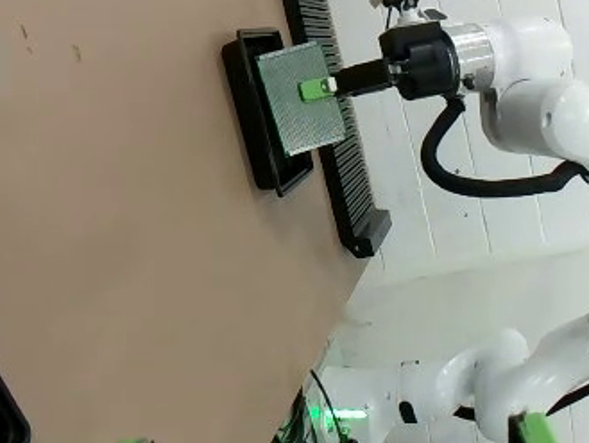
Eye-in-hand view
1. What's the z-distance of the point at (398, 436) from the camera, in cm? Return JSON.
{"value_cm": 237.8}
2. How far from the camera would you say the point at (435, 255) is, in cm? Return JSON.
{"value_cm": 220.0}
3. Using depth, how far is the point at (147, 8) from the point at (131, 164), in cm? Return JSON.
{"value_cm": 15.7}
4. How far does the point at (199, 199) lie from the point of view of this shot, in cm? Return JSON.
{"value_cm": 59.3}
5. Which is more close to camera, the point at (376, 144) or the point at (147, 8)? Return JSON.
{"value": "point at (147, 8)"}
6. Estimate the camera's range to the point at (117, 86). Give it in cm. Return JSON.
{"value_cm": 49.4}
